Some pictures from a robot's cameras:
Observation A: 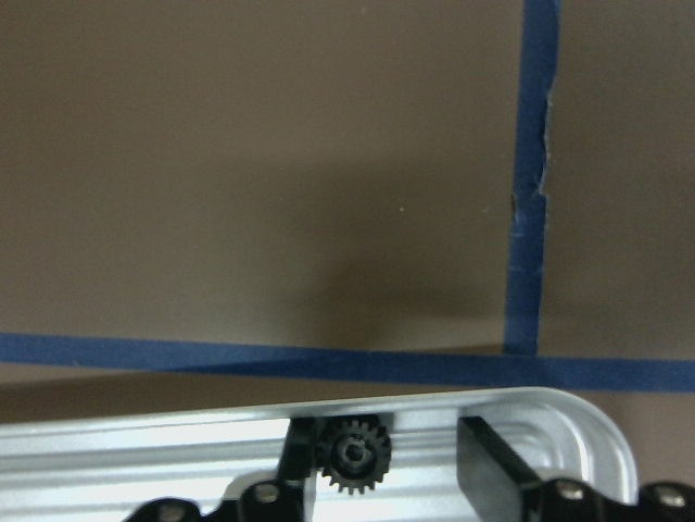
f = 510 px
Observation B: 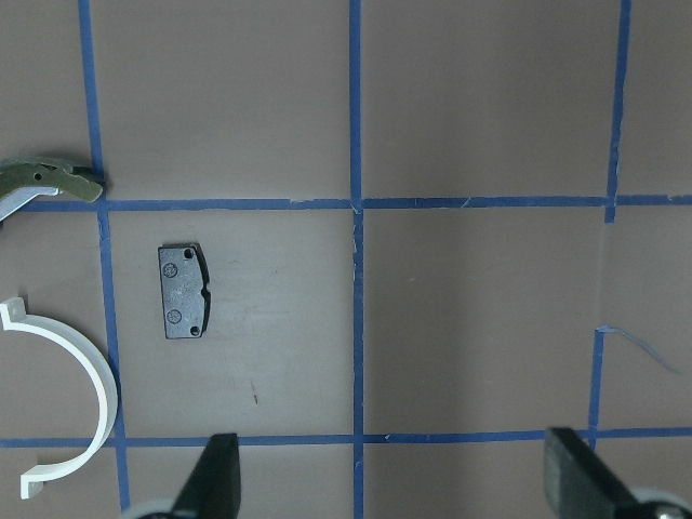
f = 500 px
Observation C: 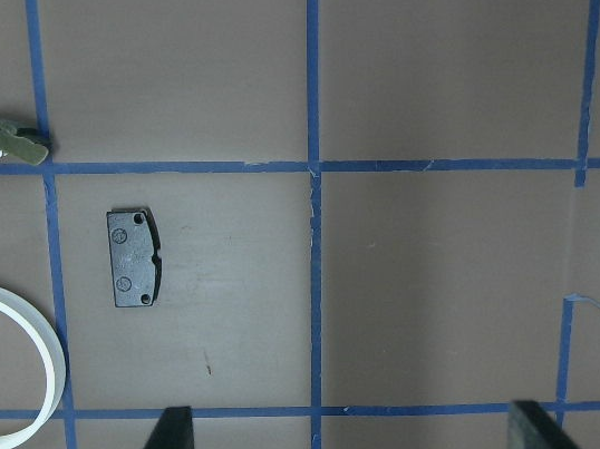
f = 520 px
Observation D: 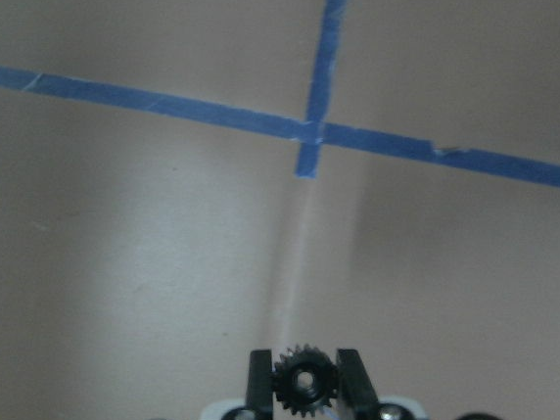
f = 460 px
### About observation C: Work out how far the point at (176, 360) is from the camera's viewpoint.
49.8 cm

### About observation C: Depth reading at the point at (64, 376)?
49.3 cm

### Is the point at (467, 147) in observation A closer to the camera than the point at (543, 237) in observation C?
yes

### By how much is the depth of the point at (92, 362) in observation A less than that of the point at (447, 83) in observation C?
29.6 cm

